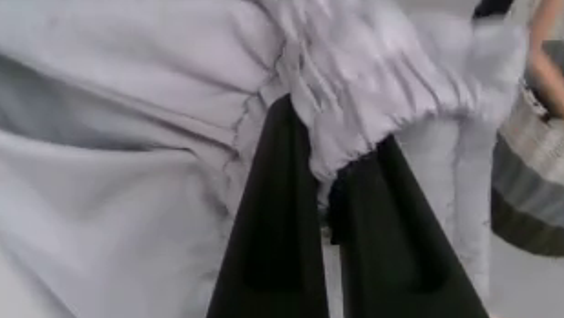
Prompt: How far is the point at (521, 174) away from the point at (561, 273)?
A. 13 inches B. 6 inches
Response: A

Prompt: Work out whether the point at (524, 170) or the point at (13, 302) is the more distant one.
A. the point at (524, 170) B. the point at (13, 302)
Response: B

Prompt: Quick one: the point at (546, 174) nearer the lens than the point at (561, 273)?
A. No B. Yes
Response: B

Prompt: what depth is the point at (519, 233) at
A. 104 inches B. 48 inches
Response: B

Prompt: How much distance lies between the point at (546, 174) and the point at (10, 311), point to point?
A. 28 inches B. 41 inches
Response: B

Prompt: How far apart, point to point, are the point at (519, 233) and the point at (13, 302)?
A. 23 inches B. 41 inches
Response: B

Prompt: What is the depth value of the point at (521, 174)?
A. 12 inches B. 22 inches C. 6 inches D. 41 inches
Response: D

